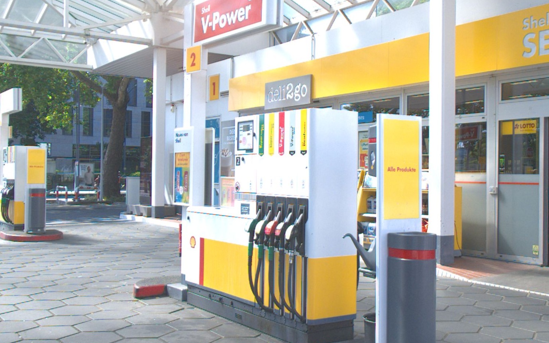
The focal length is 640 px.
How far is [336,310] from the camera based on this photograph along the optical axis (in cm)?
539

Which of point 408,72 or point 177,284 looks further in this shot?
point 408,72

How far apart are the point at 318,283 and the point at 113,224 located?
14247 millimetres

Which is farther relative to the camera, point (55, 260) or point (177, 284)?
point (55, 260)

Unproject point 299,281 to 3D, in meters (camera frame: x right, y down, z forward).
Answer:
(0.21, 0.89, 5.43)

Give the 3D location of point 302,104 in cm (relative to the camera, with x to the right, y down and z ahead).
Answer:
(60, -138, 1395)

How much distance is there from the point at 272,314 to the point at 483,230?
5659 mm

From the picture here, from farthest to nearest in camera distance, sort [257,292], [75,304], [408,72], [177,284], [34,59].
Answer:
[34,59]
[408,72]
[177,284]
[75,304]
[257,292]

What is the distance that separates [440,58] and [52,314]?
654 centimetres

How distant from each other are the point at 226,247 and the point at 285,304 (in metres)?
1.07

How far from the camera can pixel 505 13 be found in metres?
9.83

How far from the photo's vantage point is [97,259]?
427 inches

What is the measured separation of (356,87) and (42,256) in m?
6.47

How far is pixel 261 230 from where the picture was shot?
5757 millimetres

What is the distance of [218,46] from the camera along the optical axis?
7.28 m

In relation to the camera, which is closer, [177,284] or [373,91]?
[177,284]

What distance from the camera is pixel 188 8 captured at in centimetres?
758

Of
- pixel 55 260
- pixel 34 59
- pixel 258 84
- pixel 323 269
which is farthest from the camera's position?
pixel 34 59

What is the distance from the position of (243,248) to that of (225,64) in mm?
11473

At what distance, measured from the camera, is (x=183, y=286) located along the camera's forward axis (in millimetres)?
7587

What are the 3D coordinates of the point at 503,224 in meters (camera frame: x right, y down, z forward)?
(3.62, 0.79, 10.10)

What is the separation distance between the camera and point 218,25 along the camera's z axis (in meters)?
6.96

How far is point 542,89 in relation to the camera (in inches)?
464
